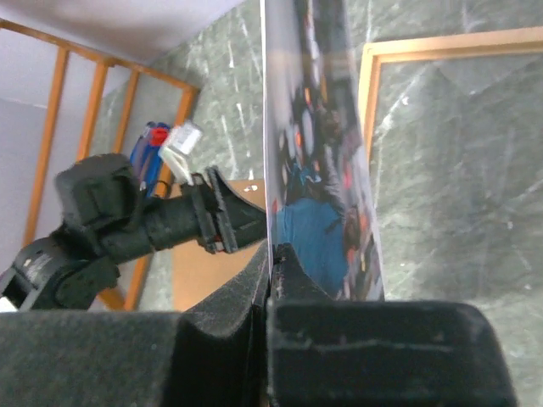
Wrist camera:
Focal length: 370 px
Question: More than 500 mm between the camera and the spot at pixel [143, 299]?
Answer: Yes.

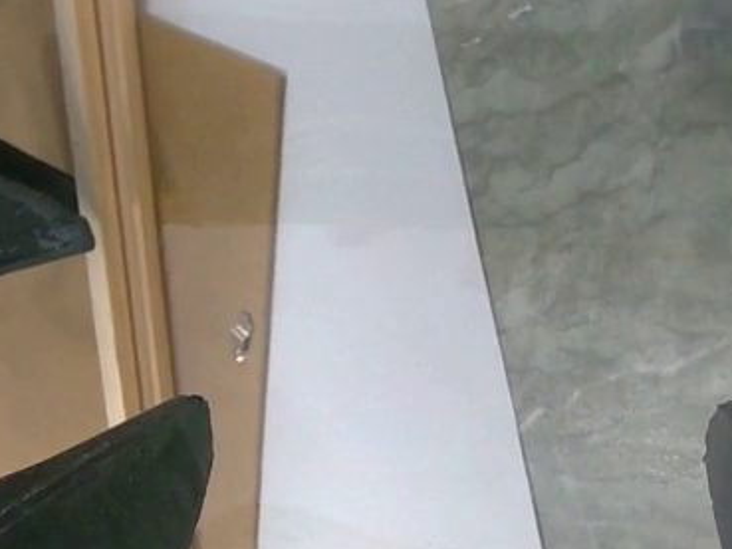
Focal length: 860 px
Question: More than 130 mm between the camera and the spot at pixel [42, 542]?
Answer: No.

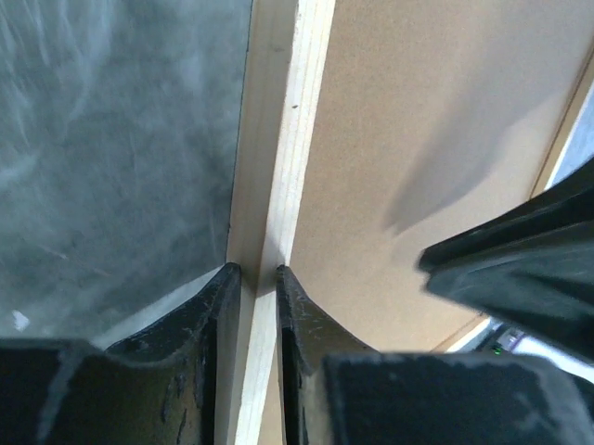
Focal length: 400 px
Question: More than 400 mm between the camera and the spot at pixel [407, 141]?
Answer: No.

